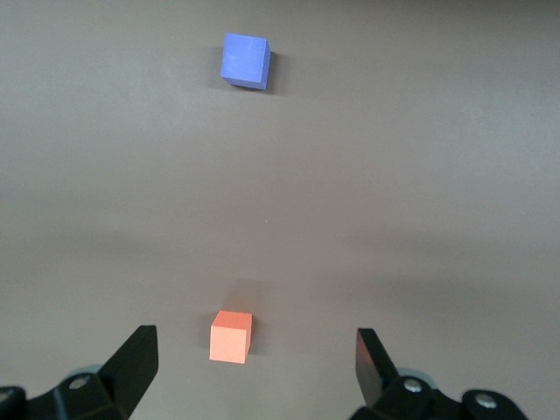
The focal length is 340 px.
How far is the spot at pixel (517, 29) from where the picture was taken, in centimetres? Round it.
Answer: About 51 cm from the camera.
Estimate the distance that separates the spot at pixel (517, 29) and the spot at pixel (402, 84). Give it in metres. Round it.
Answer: approx 0.18 m
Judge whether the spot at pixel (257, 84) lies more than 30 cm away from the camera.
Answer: yes
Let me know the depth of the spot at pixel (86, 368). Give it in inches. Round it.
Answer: Maybe 26 in.
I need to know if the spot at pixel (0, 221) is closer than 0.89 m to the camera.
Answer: yes
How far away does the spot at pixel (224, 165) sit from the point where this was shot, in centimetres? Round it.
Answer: Around 57 cm.
